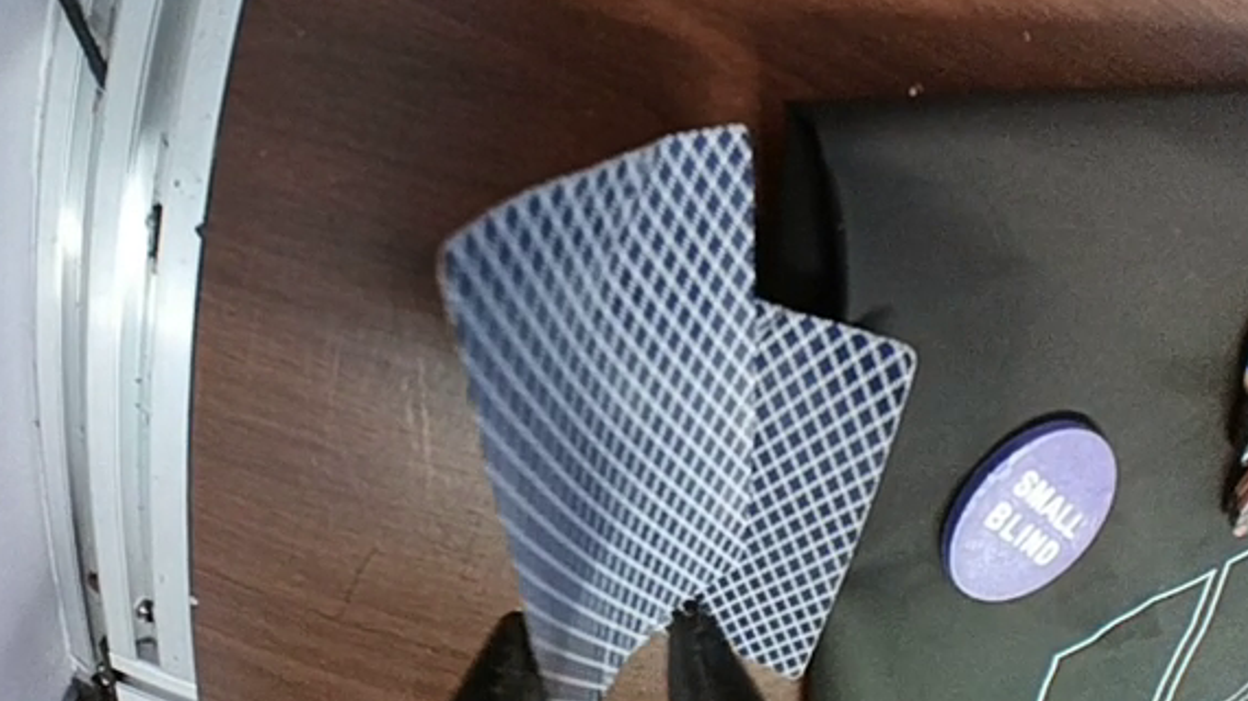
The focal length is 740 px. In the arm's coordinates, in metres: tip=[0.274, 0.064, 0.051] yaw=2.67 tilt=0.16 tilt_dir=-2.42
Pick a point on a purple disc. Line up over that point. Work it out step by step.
Purple disc: pixel (1030, 511)
Going straight down, the gripper lands at: (608, 641)
Gap right in the picture ~ 0.095 m
Gap up in the picture ~ -0.014 m (measured parallel to the ground, though from here the point appears above the landing spot)
Picture right, in the arm's axes = (cos(yaw), sin(yaw)) = (cos(2.67), sin(2.67)) = (-0.891, 0.454)
Picture up, in the arm's axes = (-sin(yaw), cos(yaw)) = (-0.454, -0.891)
Move = gap right * picture right + gap up * picture up = 0.095 * (-0.891, 0.454) + (-0.014) * (-0.454, -0.891) = (-0.078, 0.056) m
Goal = tip + move = (0.274, 0.064) + (-0.078, 0.056) = (0.196, 0.120) m
Length of the move = sqrt((-0.078)**2 + 0.056**2) = 0.096 m
Lined up to begin with (within 0.02 m)? 0.096 >= 0.02, so no
